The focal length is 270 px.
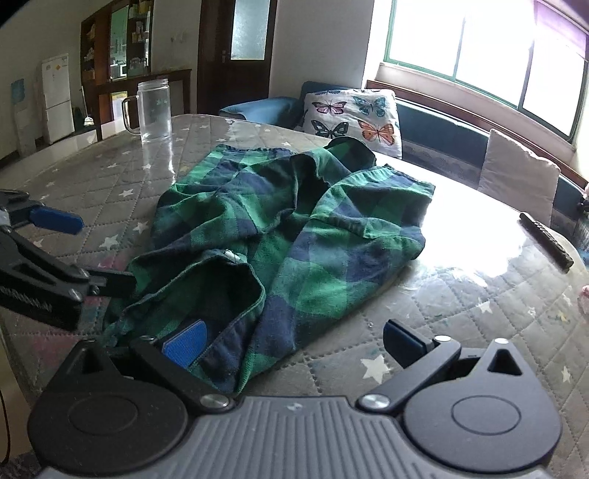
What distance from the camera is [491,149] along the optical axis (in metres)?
1.309

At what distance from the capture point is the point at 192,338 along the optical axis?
106 millimetres

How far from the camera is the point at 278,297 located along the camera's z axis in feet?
0.622

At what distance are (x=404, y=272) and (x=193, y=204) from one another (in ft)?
0.765

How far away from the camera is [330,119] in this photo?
149.0cm

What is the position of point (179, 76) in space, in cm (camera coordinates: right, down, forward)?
(-115.5, -180.2, 216.7)

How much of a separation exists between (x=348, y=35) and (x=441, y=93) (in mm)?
992

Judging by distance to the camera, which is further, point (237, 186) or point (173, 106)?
point (173, 106)

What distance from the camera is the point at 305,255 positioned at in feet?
0.729

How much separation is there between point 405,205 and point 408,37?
259.6cm

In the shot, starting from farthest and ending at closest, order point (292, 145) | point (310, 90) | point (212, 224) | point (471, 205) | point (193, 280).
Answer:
point (310, 90) > point (292, 145) > point (471, 205) > point (212, 224) > point (193, 280)

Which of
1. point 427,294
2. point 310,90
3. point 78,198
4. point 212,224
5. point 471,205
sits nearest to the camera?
point 212,224

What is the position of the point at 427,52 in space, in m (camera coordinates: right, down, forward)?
(1.234, -1.871, 1.794)

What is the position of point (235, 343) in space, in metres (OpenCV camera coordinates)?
(-0.036, 0.054, 0.160)

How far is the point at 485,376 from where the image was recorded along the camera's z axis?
0.057 meters

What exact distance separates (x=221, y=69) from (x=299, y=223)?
9.454 feet

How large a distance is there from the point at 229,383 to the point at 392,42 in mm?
2880

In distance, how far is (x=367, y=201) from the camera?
33.7 cm

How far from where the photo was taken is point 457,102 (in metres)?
1.827

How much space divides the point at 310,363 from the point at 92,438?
0.162 metres

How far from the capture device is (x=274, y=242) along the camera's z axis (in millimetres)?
266

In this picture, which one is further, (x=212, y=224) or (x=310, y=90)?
(x=310, y=90)

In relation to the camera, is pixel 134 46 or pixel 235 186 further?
pixel 134 46
